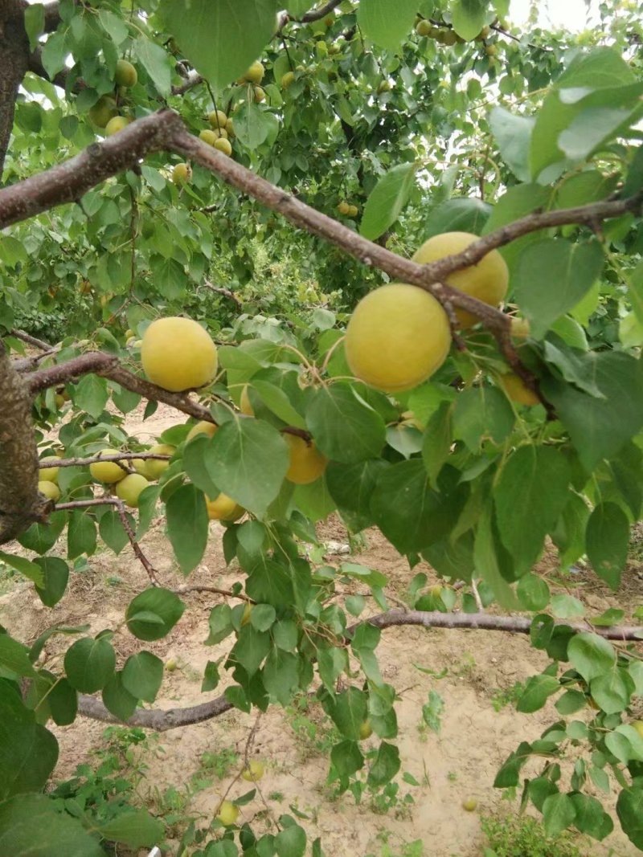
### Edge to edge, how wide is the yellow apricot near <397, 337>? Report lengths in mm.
Roughly 49 millimeters.

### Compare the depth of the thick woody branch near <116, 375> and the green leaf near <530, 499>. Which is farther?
The thick woody branch is deeper.

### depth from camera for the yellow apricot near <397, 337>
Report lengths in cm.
About 32.5 centimeters.

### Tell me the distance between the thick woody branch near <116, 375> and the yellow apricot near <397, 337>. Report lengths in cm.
18.0 centimeters

